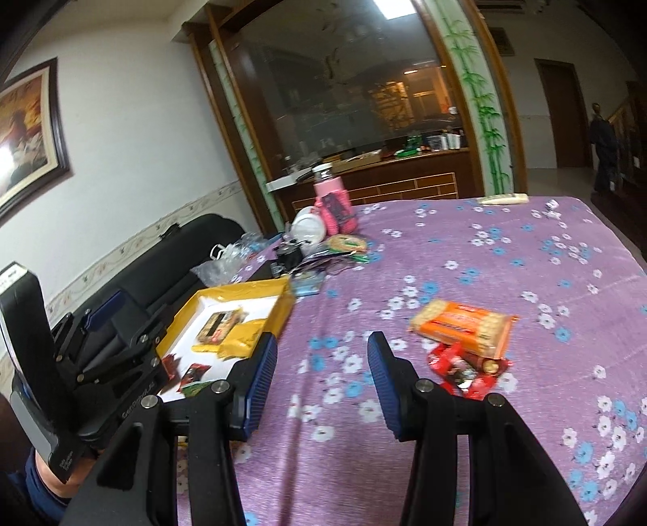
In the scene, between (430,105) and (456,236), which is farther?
(430,105)

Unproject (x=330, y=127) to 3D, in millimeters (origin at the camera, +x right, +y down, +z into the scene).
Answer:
(51, -894, 1347)

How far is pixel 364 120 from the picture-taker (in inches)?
48.37

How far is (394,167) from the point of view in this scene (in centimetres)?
113.2

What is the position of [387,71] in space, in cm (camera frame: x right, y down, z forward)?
(34.9, -108.5, 97.6)

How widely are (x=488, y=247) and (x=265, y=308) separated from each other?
42.4 centimetres

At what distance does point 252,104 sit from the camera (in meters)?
1.343

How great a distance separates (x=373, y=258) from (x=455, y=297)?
19.9cm

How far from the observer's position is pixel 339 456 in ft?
0.585

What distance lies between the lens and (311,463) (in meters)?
0.178

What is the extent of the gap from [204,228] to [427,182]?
51.60 inches

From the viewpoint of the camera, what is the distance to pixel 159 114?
1.227 m

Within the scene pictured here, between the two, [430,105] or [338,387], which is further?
[430,105]

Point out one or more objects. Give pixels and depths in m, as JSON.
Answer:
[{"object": "tray", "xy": [250, 289], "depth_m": 0.463}, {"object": "orange cracker pack", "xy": [461, 323], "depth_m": 0.236}]

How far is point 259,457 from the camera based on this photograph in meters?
0.192

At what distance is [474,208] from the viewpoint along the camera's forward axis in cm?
51.1

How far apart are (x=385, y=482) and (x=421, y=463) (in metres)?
0.162

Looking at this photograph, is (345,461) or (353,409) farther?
(353,409)
